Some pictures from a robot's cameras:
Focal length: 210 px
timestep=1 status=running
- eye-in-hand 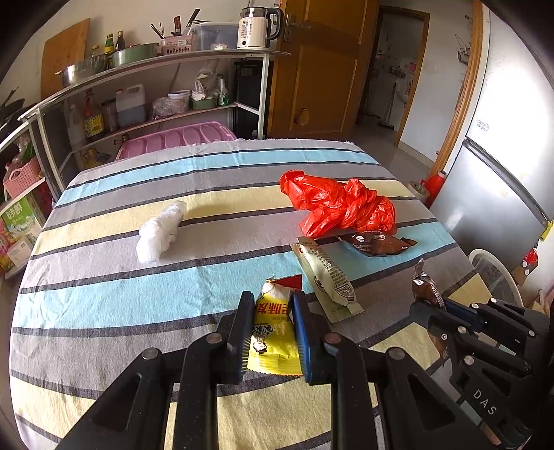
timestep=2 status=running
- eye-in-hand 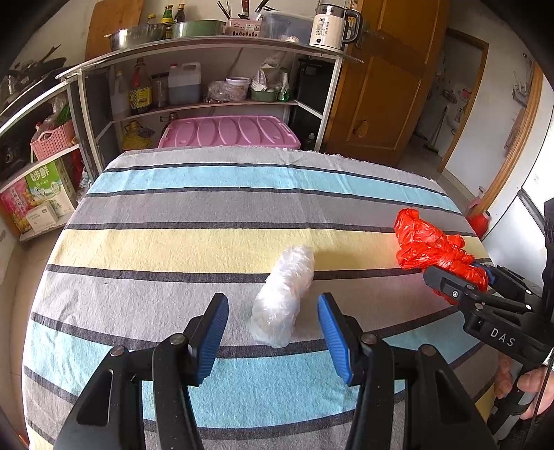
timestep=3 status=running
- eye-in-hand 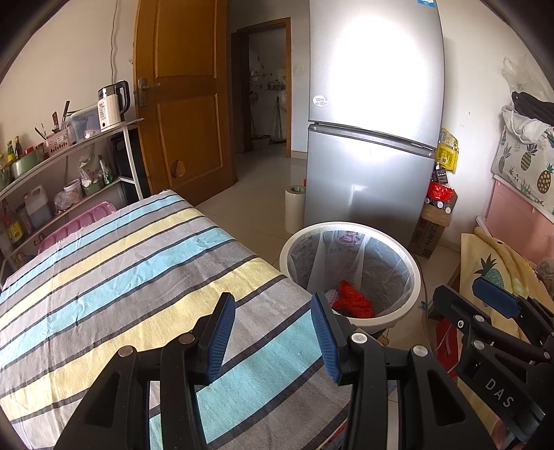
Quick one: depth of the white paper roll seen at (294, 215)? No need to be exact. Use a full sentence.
The white paper roll seen at (294, 215) sits 114 cm from the camera.
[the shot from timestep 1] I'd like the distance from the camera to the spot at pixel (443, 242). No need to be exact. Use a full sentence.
The range from the camera to the spot at pixel (443, 242) is 22 cm.
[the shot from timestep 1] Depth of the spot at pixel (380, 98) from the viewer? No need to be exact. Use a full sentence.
The camera is separated from the spot at pixel (380, 98) by 253 cm.
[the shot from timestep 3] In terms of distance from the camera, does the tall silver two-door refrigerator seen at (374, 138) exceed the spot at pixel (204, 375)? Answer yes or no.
yes
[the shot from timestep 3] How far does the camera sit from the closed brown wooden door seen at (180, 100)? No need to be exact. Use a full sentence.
The camera depth at the closed brown wooden door seen at (180, 100) is 105 cm.
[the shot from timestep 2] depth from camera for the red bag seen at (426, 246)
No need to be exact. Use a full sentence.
The red bag seen at (426, 246) is at a depth of 16 cm.
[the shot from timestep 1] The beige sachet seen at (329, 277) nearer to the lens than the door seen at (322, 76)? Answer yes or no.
yes
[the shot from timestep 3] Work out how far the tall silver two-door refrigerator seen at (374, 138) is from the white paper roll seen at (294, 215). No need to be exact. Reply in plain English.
Straight-line distance, the tall silver two-door refrigerator seen at (374, 138) to the white paper roll seen at (294, 215): 62 cm.
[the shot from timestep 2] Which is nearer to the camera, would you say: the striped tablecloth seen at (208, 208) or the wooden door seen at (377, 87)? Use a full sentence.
Of the striped tablecloth seen at (208, 208) and the wooden door seen at (377, 87), the shallower in depth is the striped tablecloth.
